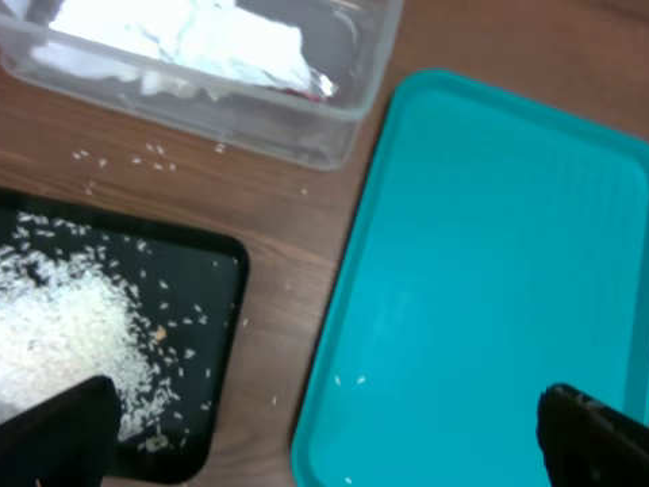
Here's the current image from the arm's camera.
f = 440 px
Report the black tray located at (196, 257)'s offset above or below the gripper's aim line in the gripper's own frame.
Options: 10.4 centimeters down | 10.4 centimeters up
10.4 centimeters down
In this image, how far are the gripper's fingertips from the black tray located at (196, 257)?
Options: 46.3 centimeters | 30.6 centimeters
30.6 centimeters
